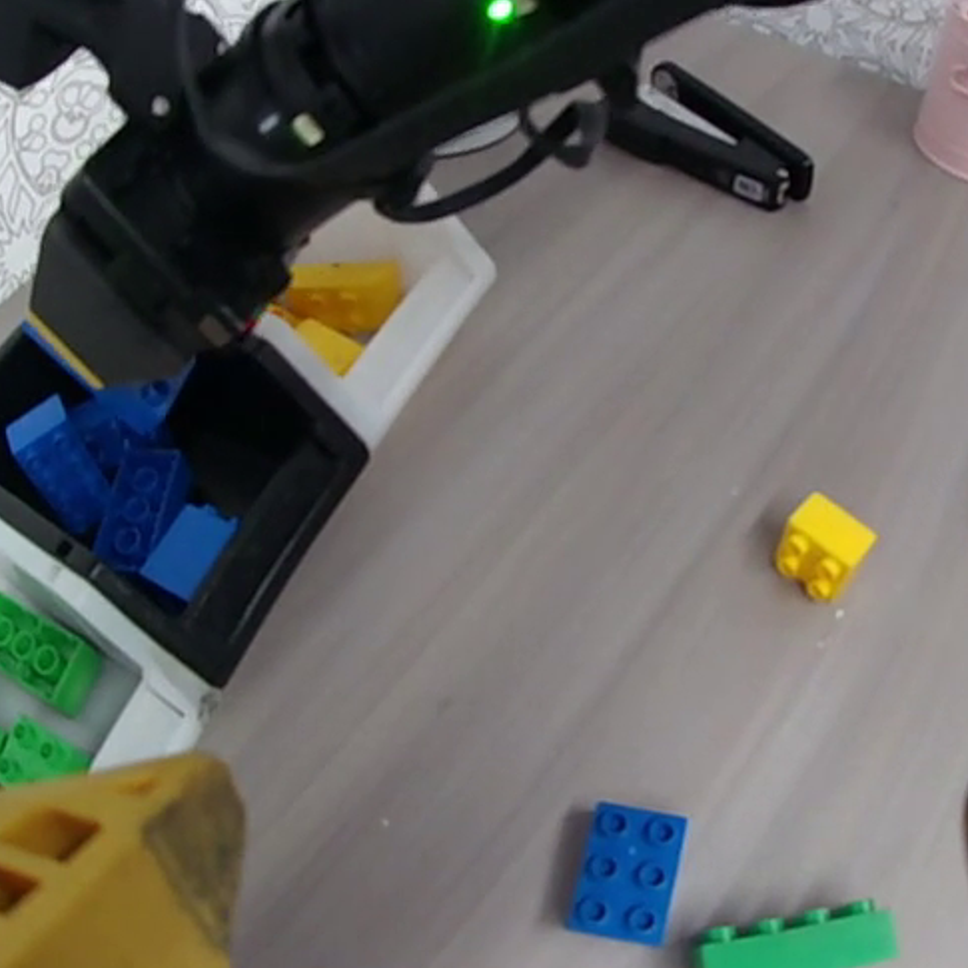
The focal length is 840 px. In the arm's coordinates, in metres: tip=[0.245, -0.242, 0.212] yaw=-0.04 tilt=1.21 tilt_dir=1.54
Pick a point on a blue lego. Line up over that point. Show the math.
Blue lego: pixel (629, 871)
Spot straight below the gripper: (595, 947)
Error right in the picture ≈ 0.012 m
Error up in the picture ≈ 0.026 m
Picture right, in the arm's axes = (cos(yaw), sin(yaw)) = (cos(-0.04), sin(-0.04)) = (0.999, -0.040)
Picture up, in the arm's axes = (-sin(yaw), cos(yaw)) = (0.040, 0.999)
Move = error right · picture right + error up · picture up = 0.012 · (0.999, -0.040) + 0.026 · (0.040, 0.999) = (0.013, 0.025) m
New position = tip + move = (0.245, -0.242) + (0.013, 0.025) = (0.258, -0.217) m
Distance to move = √(0.013² + 0.025²) = 0.028 m
Lined up before the move (within 0.02 m)? 0.028 ≥ 0.02, so no
